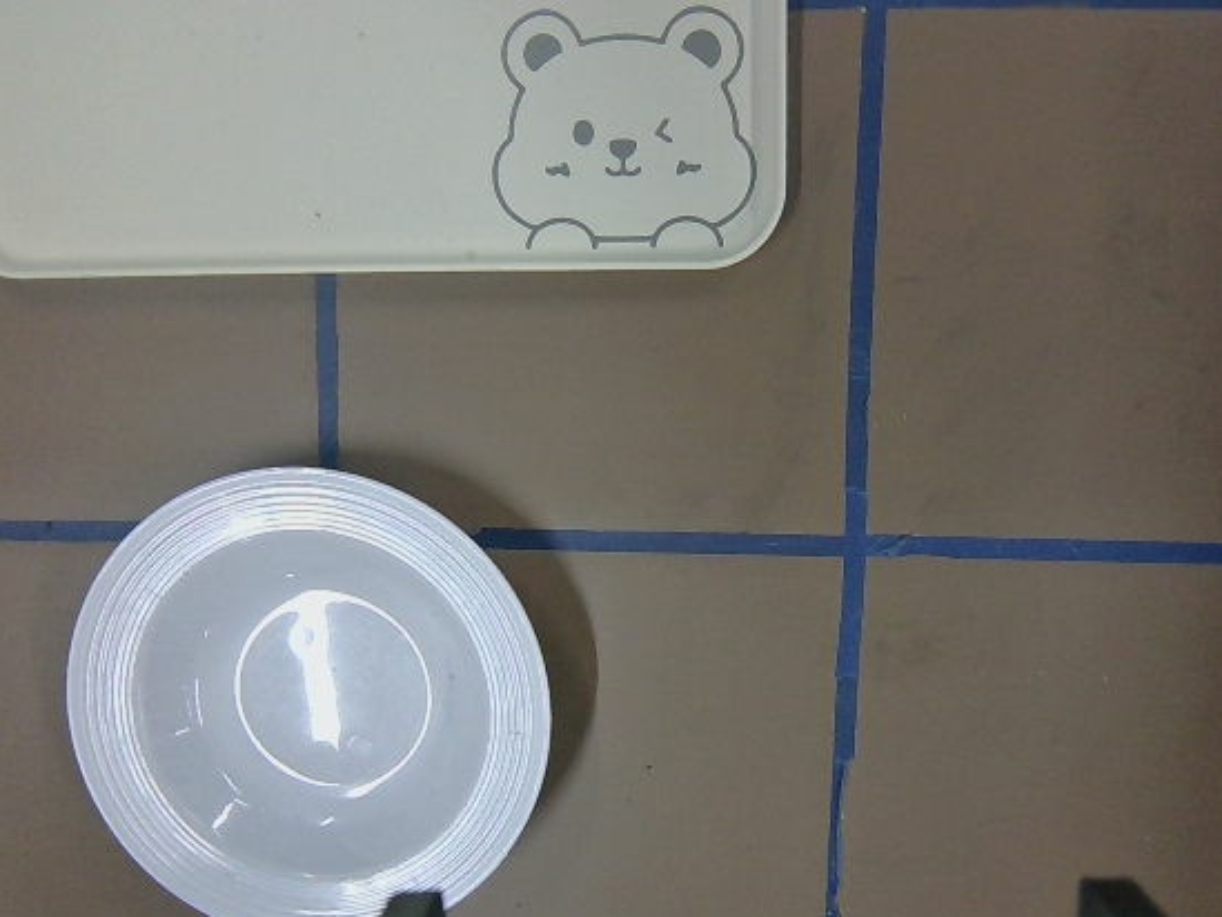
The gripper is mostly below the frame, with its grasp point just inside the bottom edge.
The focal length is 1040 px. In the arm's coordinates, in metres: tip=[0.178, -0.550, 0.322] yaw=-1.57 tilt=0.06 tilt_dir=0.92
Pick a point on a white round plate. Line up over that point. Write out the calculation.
White round plate: at (310, 702)
Spot straight below the gripper: (743, 606)
Gap right in the picture ≈ -0.208 m
Gap up in the picture ≈ -0.042 m
Picture right, in the arm's axes = (cos(yaw), sin(yaw)) = (cos(-1.57), sin(-1.57)) = (0.001, -1.000)
Picture up, in the arm's axes = (-sin(yaw), cos(yaw)) = (1.000, 0.001)
Move = gap right × picture right + gap up × picture up = -0.208 × (0.001, -1.000) + (-0.042) × (1.000, 0.001) = (-0.042, 0.208) m
Goal = tip + move = (0.178, -0.550) + (-0.042, 0.208) = (0.136, -0.342) m
Distance to move = √((-0.042)² + 0.208²) = 0.212 m
Lined up before moving (within 0.02 m)? 0.212 ≥ 0.02, so no
